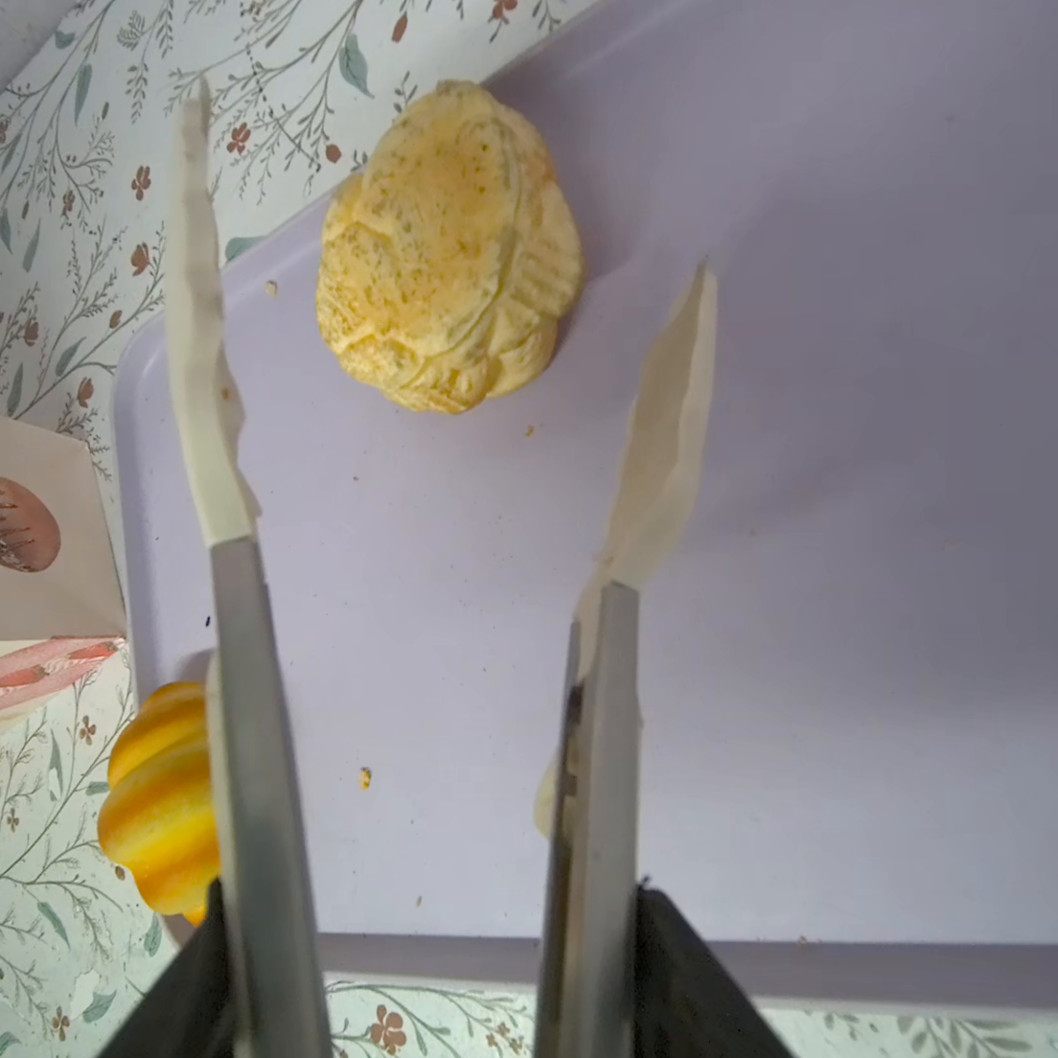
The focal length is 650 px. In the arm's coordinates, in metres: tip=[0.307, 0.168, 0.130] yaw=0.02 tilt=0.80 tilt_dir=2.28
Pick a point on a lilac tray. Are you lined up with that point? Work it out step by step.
Lilac tray: at (1006, 640)
Where the gripper would land if lowered vertically: (440, 927)
Error right in the image ≈ 0.084 m
Error up in the image ≈ 0.039 m
Image right, in the arm's axes = (cos(yaw), sin(yaw)) = (cos(0.02), sin(0.02)) = (1.000, 0.020)
Image up, in the arm's axes = (-sin(yaw), cos(yaw)) = (-0.020, 1.000)
Move = error right · image right + error up · image up = 0.084 · (1.000, 0.020) + 0.039 · (-0.020, 1.000) = (0.083, 0.041) m
Goal = tip + move = (0.307, 0.168) + (0.083, 0.041) = (0.390, 0.209) m
Distance to move = √(0.083² + 0.041²) = 0.093 m
Lined up (within 0.02 m)? 0.093 ≥ 0.02, so no
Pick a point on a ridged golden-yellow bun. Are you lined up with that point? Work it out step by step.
Ridged golden-yellow bun: at (450, 245)
Where the gripper would land if lowered vertically: (440, 927)
Error right in the image ≈ -0.031 m
Error up in the image ≈ 0.138 m
Image right, in the arm's axes = (cos(yaw), sin(yaw)) = (cos(0.02), sin(0.02)) = (1.000, 0.020)
Image up, in the arm's axes = (-sin(yaw), cos(yaw)) = (-0.020, 1.000)
Move = error right · image right + error up · image up = -0.031 · (1.000, 0.020) + 0.138 · (-0.020, 1.000) = (-0.034, 0.137) m
Goal = tip + move = (0.307, 0.168) + (-0.034, 0.137) = (0.273, 0.305) m
Distance to move = √((-0.034)² + 0.137²) = 0.141 m
Lined up (within 0.02 m)? 0.141 ≥ 0.02, so no
